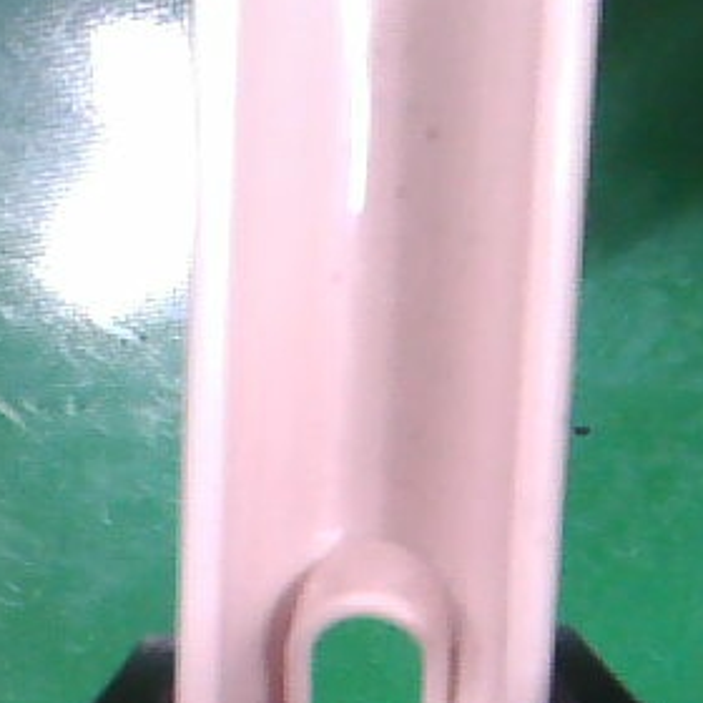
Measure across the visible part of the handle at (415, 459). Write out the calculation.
Actual size ≈ 3.3 cm
Edge pixels: (184, 454), (563, 463)
Apparent size = √((563 - 184)² + (463 - 454)²) = 379 px
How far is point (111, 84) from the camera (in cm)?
18.7
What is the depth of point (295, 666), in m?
0.112
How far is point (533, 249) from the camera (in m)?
0.108
